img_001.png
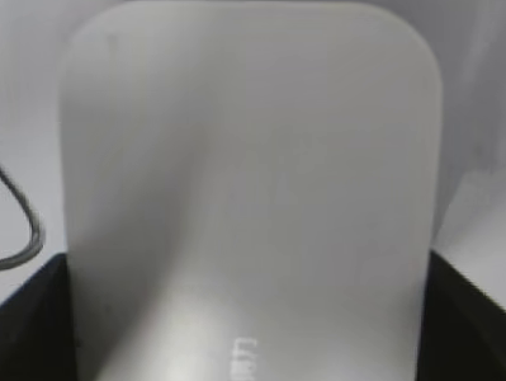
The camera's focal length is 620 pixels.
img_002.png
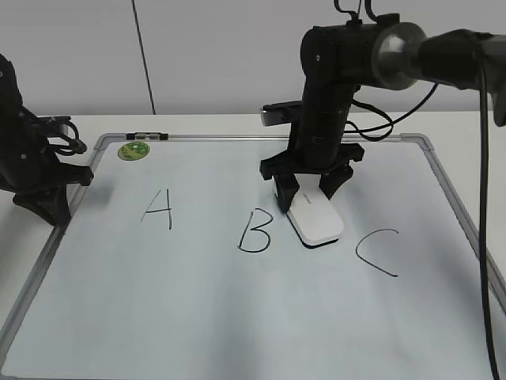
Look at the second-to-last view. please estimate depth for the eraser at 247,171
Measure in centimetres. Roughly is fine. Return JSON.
{"value_cm": 10}
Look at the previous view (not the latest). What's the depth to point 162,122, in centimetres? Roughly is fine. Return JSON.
{"value_cm": 10}
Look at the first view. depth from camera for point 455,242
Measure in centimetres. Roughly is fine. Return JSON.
{"value_cm": 13}
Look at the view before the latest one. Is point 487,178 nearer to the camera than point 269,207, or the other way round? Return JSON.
{"value": "point 269,207"}
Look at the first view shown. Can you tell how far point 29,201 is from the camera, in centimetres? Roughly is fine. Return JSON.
{"value_cm": 14}
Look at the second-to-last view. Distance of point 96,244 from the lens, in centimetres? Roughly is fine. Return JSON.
{"value_cm": 10}
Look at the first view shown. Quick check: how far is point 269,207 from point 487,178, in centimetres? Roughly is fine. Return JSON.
{"value_cm": 5}
